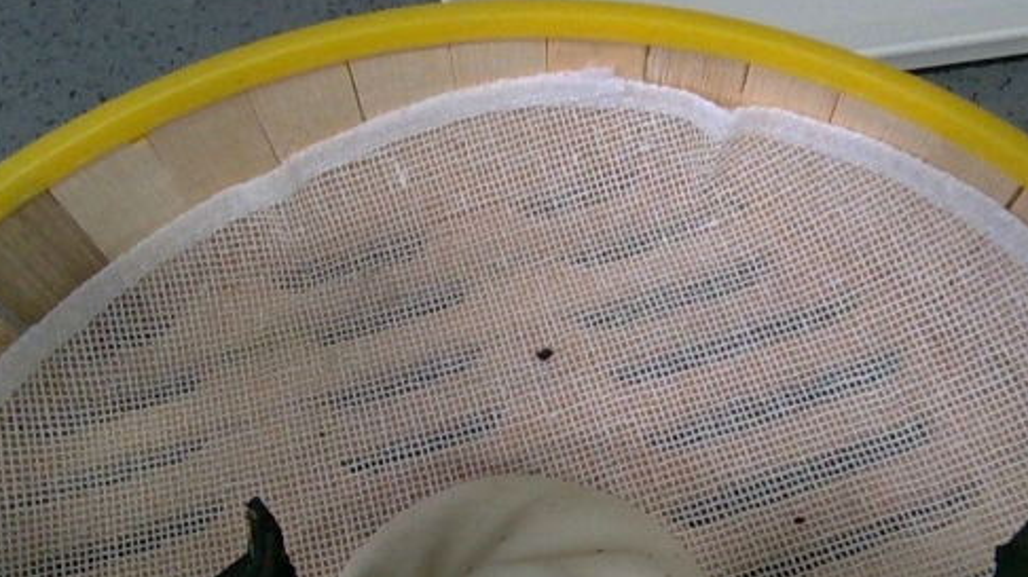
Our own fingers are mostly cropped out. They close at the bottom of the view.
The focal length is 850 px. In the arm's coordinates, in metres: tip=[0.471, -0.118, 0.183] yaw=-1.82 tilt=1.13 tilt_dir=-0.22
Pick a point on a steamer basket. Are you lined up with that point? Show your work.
Steamer basket: pixel (699, 347)
Going straight down, the gripper lands at: (632, 575)
Offset right in the picture ≈ 0.015 m
Offset up in the picture ≈ 0.053 m
Picture right, in the arm's axes = (cos(yaw), sin(yaw)) = (cos(-1.82), sin(-1.82)) = (-0.247, -0.969)
Picture up, in the arm's axes = (-sin(yaw), cos(yaw)) = (0.969, -0.247)
Move = offset right * picture right + offset up * picture up = 0.015 * (-0.247, -0.969) + 0.053 * (0.969, -0.247) = (0.048, -0.028) m
Goal = tip + move = (0.471, -0.118) + (0.048, -0.028) = (0.519, -0.146) m
Length of the move = sqrt(0.048^2 + (-0.028)^2) = 0.056 m
Lined up (within 0.02 m)? 0.056 >= 0.02, so no
